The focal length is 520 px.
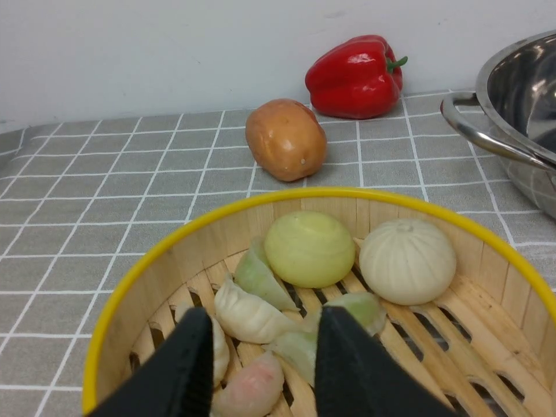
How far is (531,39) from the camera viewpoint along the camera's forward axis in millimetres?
443

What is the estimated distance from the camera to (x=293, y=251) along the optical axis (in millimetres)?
308

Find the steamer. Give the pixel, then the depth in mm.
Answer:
(460, 324), 295 mm

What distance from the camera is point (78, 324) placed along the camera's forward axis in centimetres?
33.4

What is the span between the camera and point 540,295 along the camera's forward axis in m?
0.264

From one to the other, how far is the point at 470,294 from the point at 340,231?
8.1 centimetres

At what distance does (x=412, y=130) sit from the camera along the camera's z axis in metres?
0.487

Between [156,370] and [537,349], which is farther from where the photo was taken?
[537,349]

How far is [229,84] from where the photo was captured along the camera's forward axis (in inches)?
21.92

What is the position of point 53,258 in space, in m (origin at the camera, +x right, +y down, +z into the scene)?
(-0.170, 0.038, 0.390)

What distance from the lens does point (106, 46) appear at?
0.532 m

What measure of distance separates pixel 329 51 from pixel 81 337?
338mm

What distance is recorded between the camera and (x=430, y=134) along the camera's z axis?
47.8 centimetres

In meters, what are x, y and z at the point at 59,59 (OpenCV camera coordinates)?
(-0.229, -0.156, 0.542)

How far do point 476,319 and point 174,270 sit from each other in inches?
6.93

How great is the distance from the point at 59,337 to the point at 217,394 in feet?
0.418

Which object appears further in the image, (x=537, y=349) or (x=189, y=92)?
(x=189, y=92)

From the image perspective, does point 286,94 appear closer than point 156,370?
No
